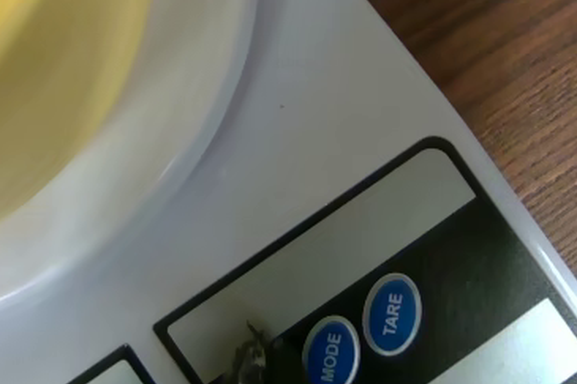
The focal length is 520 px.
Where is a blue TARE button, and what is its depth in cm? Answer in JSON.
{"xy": [392, 316], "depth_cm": 9.9}
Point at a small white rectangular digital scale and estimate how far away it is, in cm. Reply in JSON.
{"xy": [340, 124], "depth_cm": 10.4}
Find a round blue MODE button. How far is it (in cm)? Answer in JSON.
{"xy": [329, 356], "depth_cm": 9.9}
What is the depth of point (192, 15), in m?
0.10
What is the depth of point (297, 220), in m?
0.10
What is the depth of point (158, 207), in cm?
9.9
